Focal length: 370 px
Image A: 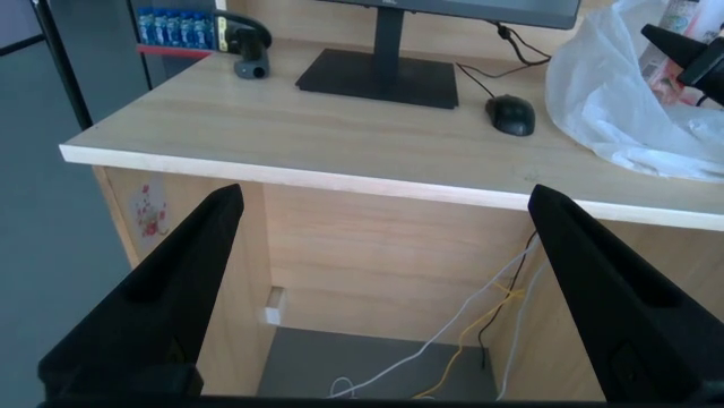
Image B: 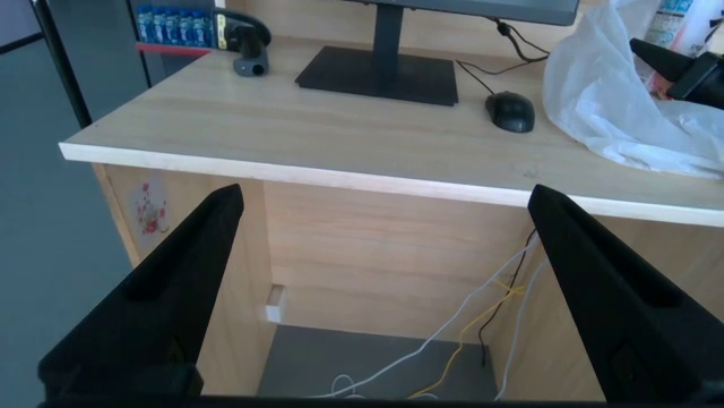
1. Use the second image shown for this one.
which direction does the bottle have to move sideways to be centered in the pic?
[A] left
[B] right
[B] right
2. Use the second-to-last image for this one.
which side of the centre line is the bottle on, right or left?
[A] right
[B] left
[B] left
